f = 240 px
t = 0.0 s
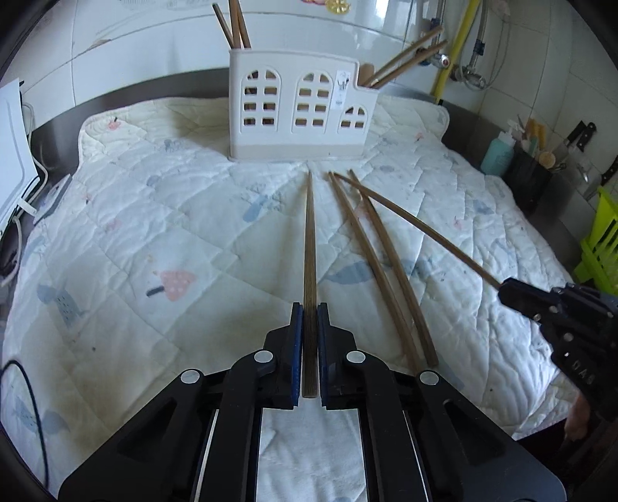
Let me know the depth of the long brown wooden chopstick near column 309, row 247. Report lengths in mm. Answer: 174 millimetres
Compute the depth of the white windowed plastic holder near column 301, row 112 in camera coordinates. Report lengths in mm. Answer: 250 millimetres
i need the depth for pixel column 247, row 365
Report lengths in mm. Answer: 71 millimetres
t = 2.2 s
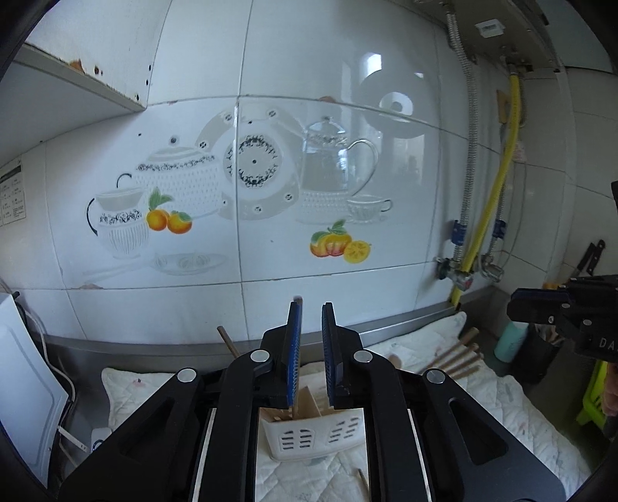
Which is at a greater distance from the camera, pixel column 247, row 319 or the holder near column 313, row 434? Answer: pixel column 247, row 319
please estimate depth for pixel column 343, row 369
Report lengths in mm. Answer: 75 millimetres
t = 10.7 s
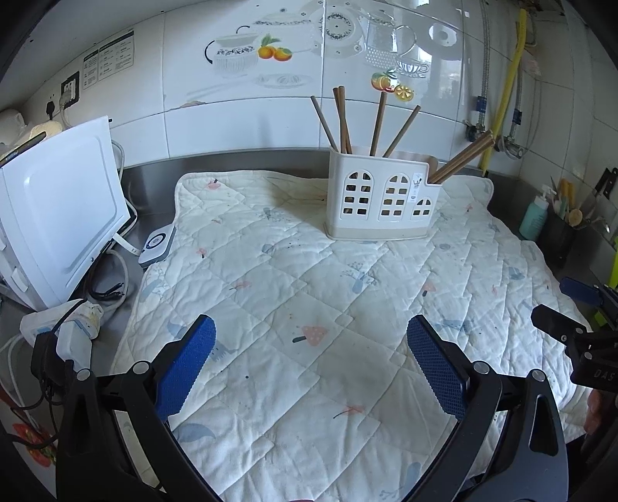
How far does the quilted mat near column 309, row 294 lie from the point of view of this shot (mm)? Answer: 291 millimetres
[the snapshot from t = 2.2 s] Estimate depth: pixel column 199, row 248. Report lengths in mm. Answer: 295 millimetres
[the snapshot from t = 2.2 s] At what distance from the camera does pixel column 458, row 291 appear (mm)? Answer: 469 millimetres
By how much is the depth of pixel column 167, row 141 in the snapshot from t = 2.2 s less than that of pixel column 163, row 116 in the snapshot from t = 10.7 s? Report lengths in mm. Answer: 139 millimetres
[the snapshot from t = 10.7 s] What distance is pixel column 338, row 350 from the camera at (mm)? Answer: 228 millimetres
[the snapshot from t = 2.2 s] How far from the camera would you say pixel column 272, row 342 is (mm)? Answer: 93 millimetres
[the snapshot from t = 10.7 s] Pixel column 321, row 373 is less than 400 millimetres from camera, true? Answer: yep
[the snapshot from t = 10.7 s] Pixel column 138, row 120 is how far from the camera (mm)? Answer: 363 millimetres
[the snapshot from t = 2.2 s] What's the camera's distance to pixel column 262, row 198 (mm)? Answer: 298 millimetres
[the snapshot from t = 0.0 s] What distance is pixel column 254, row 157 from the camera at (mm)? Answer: 279 millimetres
